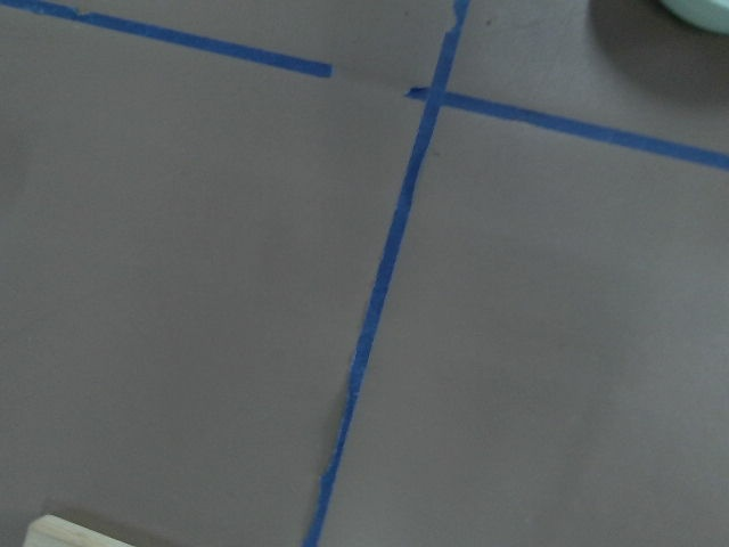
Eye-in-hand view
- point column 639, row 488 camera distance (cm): 31.1
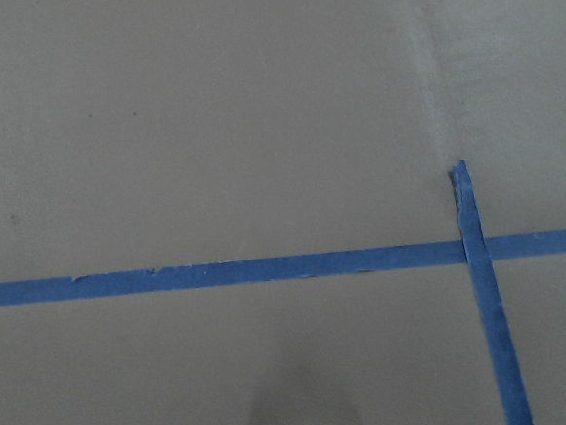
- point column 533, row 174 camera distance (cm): 20.5
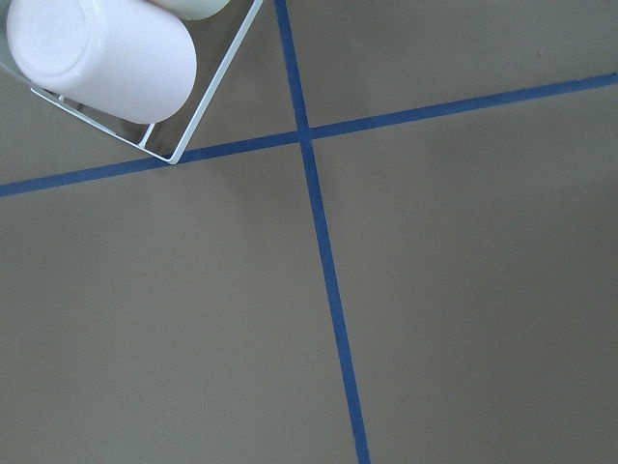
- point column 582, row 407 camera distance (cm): 36.7
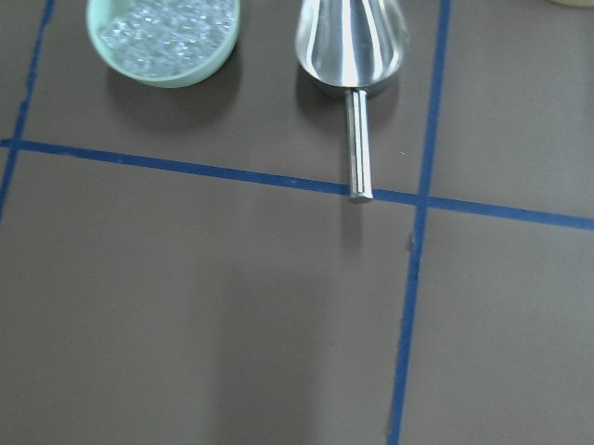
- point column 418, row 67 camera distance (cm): 40.1
